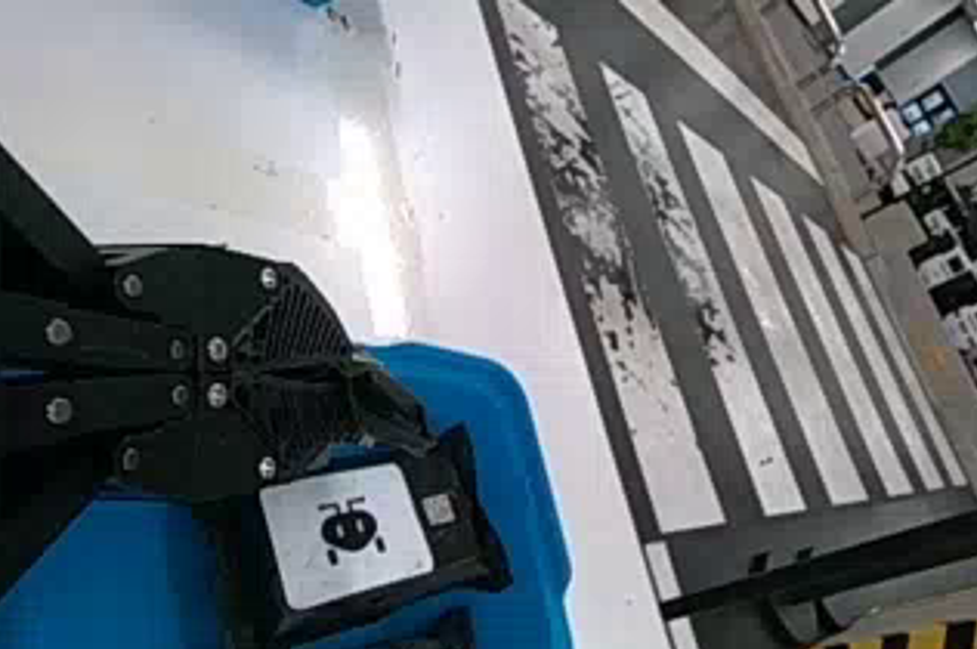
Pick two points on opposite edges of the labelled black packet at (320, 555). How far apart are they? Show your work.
Physical size ≈ 11.6 cm
Endpoints: (220, 586), (480, 507)
Size in pixels = √((480 - 220)² + (586 - 507)²) = 272 px
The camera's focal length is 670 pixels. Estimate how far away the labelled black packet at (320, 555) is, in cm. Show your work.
Distance from the camera = focal length · physical size / size in pixels = 670 · 11.6 / 272 = 28.6 cm
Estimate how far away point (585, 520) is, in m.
0.480
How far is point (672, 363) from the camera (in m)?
2.464
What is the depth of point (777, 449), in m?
2.833
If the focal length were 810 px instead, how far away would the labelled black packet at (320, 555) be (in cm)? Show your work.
Distance from the camera = focal length · physical size / size in pixels = 810 · 11.6 / 272 = 34.5 cm
